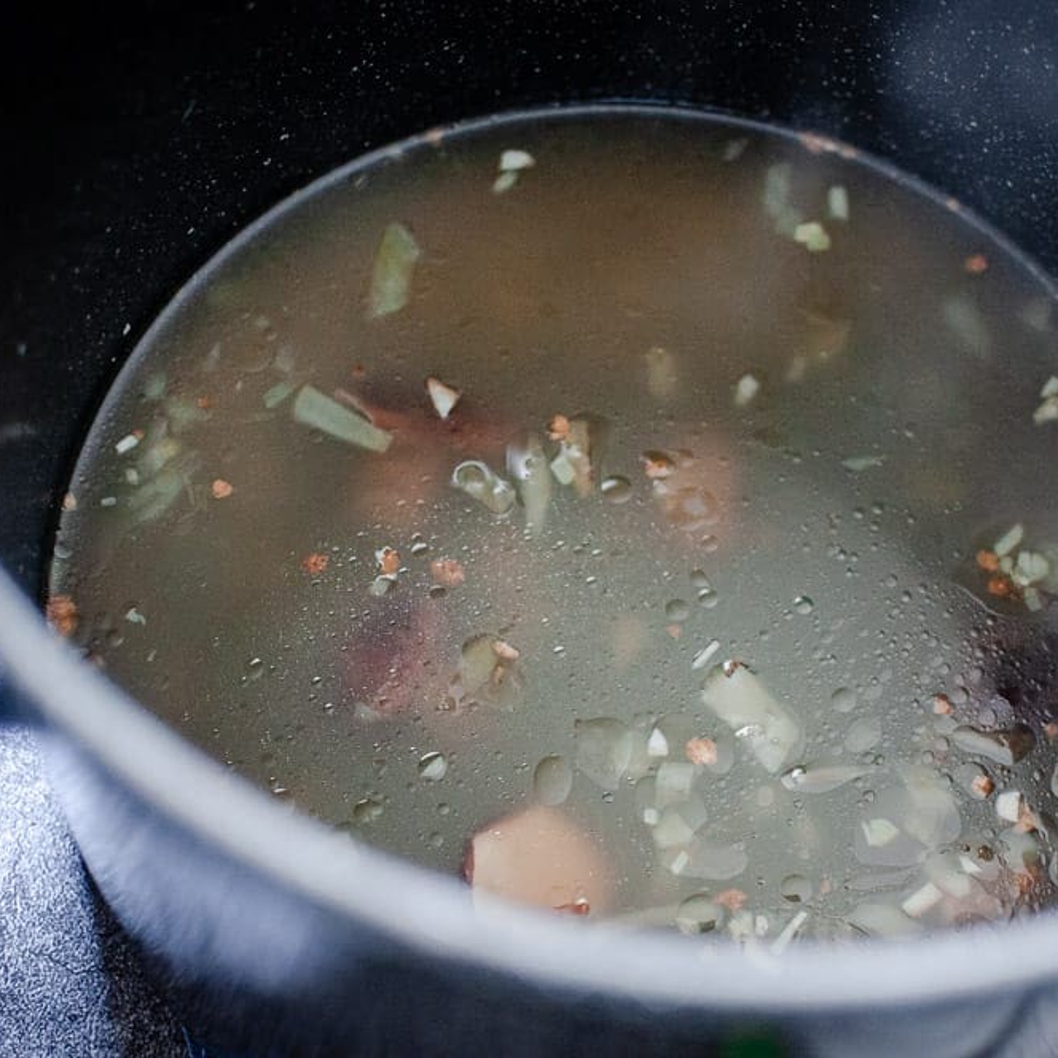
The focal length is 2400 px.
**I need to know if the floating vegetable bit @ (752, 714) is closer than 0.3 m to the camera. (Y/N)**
N

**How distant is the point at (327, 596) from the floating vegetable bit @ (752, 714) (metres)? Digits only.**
0.082

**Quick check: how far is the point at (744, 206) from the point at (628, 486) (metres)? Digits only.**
0.078

